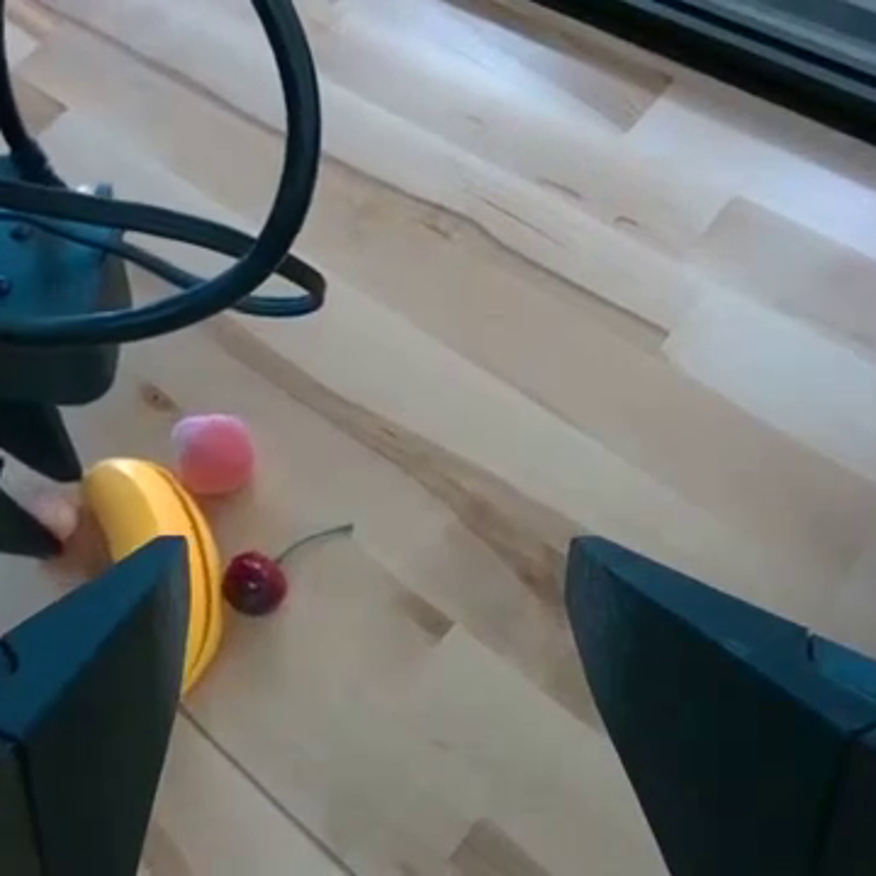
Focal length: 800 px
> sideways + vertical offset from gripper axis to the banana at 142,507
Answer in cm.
Left 7.7 centimeters, down 7.0 centimeters.
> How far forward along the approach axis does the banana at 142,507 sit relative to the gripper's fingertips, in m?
0.166 meters.
